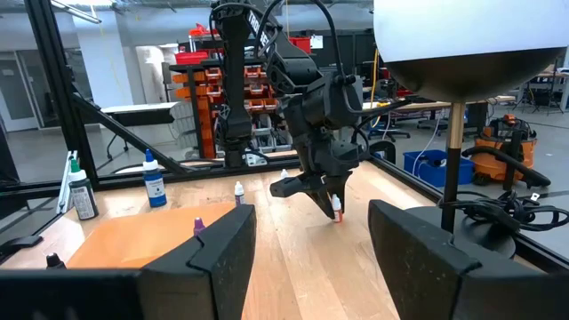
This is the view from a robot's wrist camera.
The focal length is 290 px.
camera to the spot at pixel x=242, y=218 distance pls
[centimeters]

8.6 centimeters

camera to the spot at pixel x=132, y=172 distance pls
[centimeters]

79.4 centimeters

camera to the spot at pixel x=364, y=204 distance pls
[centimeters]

54.7 centimeters

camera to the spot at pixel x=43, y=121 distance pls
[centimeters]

445.6 centimeters

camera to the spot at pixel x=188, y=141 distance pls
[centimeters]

276.3 centimeters

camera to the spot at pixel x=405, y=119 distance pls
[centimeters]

449.0 centimeters

